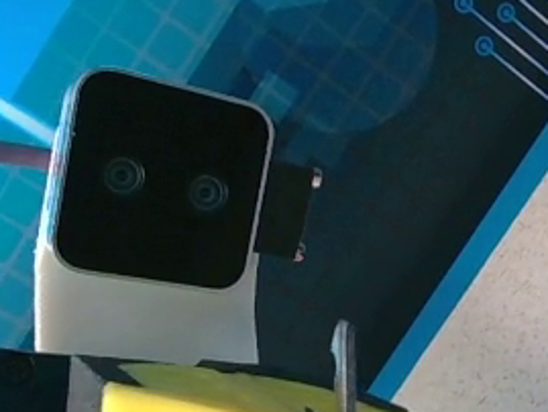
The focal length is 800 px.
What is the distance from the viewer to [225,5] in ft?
2.369

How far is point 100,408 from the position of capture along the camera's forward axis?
109 millimetres

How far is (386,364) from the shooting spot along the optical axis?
0.782 metres

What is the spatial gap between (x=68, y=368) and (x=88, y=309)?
15 millimetres

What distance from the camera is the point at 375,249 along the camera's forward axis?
0.768m

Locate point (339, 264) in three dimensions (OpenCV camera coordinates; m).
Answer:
(0.063, 0.056, 0.764)

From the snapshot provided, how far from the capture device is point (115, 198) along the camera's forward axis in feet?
0.562

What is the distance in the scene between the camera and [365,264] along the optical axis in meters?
0.768

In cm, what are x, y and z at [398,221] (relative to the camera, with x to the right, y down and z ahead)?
(12.0, 1.5, 76.7)

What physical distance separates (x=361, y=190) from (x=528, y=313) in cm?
22.7

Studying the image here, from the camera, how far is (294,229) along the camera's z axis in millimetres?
193

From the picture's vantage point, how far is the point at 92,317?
0.560ft

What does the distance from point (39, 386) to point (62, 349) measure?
0.045 ft

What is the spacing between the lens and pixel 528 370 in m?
0.539

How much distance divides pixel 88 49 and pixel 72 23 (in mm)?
24

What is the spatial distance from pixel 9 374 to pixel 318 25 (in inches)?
24.29

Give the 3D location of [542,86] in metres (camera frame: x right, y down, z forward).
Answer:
(0.261, -0.116, 0.770)
